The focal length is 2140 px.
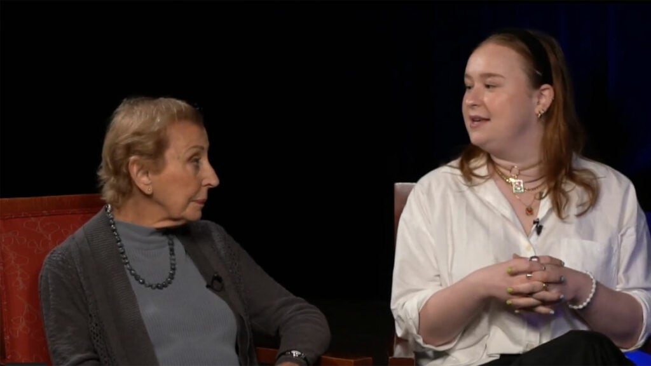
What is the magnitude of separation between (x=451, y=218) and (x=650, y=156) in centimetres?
284

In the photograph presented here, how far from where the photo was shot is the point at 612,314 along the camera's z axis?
5.61m

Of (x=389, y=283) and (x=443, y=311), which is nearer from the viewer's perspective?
(x=443, y=311)

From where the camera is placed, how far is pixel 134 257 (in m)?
5.64

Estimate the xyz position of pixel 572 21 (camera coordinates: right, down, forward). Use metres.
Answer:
(1.01, -0.66, 8.77)

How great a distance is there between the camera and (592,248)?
19.0 ft

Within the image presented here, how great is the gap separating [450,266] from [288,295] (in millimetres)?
497

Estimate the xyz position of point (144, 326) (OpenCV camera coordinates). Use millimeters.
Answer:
(-459, 364, 5426)

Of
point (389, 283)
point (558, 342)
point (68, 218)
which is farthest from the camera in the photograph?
point (389, 283)

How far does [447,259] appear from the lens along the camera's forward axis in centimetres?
584

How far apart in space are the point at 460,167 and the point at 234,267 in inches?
27.8

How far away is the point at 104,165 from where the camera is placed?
569 centimetres

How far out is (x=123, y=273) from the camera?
18.1ft

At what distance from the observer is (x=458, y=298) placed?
5477 millimetres

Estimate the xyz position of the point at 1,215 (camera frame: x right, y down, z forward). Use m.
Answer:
(-0.89, 0.09, 5.90)

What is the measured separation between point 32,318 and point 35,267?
152 millimetres

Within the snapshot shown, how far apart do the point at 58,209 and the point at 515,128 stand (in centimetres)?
133

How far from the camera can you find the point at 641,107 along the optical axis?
8555 mm

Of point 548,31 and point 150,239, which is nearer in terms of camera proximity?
point 150,239

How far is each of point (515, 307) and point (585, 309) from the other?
23cm

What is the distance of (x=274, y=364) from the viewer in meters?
5.81

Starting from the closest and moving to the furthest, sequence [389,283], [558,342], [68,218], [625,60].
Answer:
[558,342]
[68,218]
[625,60]
[389,283]

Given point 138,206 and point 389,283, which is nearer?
point 138,206
